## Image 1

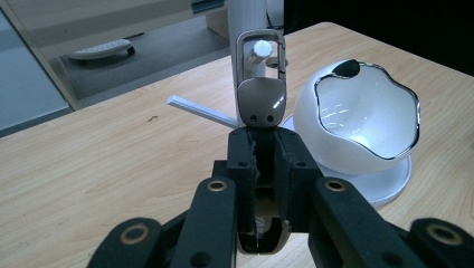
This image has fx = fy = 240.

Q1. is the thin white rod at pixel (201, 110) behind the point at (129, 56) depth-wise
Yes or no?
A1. No

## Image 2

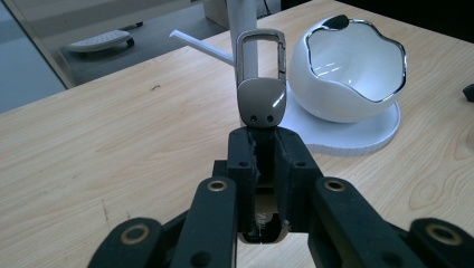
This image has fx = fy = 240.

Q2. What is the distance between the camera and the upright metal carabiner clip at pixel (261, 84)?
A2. Approx. 10.7 centimeters

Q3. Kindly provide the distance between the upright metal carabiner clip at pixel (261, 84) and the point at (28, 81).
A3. Approx. 151.4 centimeters

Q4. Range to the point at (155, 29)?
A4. Approx. 208.3 centimeters

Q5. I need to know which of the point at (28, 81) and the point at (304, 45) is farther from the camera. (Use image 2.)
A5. The point at (28, 81)

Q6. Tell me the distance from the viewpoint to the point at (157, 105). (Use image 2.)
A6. Approx. 38.1 centimeters

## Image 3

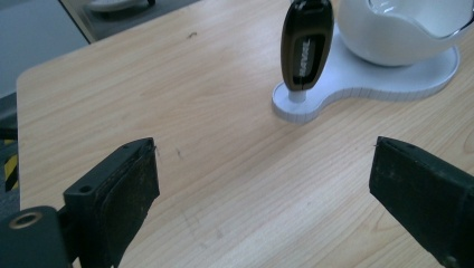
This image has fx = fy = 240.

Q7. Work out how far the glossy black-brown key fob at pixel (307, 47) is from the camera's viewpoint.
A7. Approx. 20.0 centimeters

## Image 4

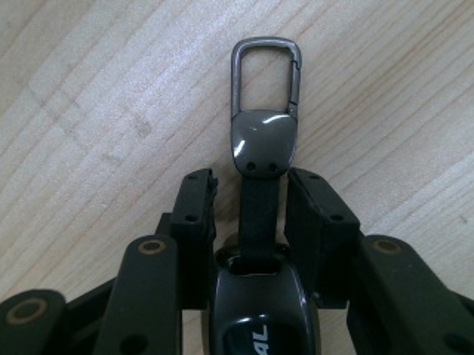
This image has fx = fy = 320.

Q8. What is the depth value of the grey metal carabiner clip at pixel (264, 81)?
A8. Approx. 10.4 centimeters

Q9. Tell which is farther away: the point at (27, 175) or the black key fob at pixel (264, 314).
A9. The point at (27, 175)

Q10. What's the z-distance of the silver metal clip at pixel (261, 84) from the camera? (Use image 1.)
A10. Approx. 10.4 centimeters

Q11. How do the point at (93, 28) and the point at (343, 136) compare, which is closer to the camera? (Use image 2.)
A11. The point at (343, 136)

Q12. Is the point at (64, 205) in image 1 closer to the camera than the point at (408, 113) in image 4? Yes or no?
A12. No

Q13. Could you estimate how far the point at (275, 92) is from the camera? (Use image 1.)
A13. Approx. 10.4 centimeters

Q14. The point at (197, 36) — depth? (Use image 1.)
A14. Approx. 207.9 centimeters

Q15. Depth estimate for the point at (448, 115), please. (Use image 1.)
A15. Approx. 37.1 centimeters

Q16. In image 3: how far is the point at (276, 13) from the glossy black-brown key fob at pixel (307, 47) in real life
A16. Approx. 26.0 centimeters

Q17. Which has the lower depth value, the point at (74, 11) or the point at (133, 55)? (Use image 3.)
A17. The point at (133, 55)

